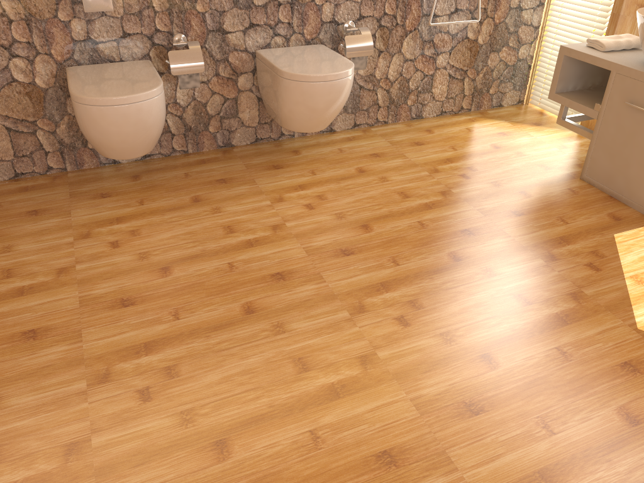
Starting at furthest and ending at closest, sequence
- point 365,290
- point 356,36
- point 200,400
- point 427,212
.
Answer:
point 356,36, point 427,212, point 365,290, point 200,400

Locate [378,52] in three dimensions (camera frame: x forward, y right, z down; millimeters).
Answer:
(3062, 312, -1038)

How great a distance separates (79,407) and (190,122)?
169cm

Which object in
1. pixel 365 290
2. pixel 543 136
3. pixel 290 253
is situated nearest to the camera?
pixel 365 290

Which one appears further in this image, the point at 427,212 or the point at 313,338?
the point at 427,212

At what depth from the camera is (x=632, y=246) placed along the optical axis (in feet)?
7.39

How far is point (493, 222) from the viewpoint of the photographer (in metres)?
2.40

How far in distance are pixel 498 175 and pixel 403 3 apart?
1.05 metres

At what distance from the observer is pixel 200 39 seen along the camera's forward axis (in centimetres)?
266

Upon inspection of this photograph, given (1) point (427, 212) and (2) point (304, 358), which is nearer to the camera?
(2) point (304, 358)

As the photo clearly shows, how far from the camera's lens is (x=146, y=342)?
175 cm

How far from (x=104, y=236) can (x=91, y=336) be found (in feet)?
2.00

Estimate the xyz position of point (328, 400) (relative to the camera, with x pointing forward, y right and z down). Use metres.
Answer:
(1.56, 0.02, 0.45)

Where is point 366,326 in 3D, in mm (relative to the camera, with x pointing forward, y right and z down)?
(1829, 145, 277)

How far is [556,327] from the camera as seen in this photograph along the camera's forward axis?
184 centimetres

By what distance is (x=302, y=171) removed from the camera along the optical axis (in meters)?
2.80

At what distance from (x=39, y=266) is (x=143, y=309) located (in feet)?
1.68

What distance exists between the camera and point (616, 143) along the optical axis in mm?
2530

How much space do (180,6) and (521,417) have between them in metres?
2.22

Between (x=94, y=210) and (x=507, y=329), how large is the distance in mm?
1770

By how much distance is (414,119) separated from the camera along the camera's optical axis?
11.1 feet

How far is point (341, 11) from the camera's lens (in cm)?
286

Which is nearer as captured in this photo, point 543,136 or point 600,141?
point 600,141
